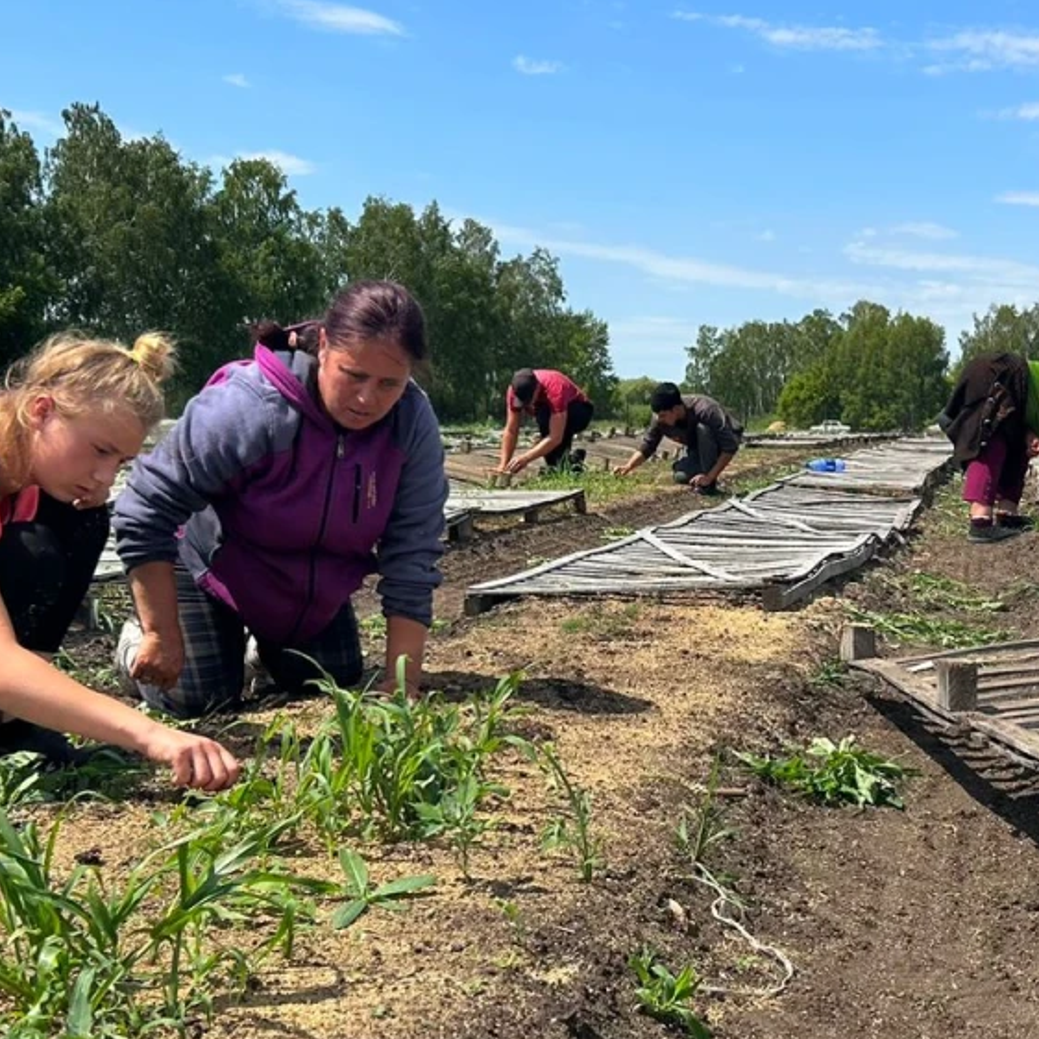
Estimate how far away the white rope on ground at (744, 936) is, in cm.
324.4
